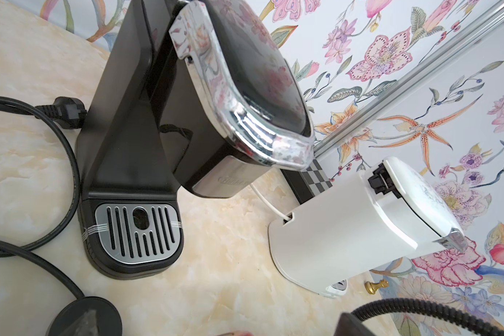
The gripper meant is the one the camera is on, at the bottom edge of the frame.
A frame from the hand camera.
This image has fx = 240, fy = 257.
For the fingertips to be even with the lid seen at <425, 202>, the arm must advance 20.7 centimetres.
The left/right displacement of the lid seen at <425, 202> relative to the tool tip is 26.4 centimetres to the right.
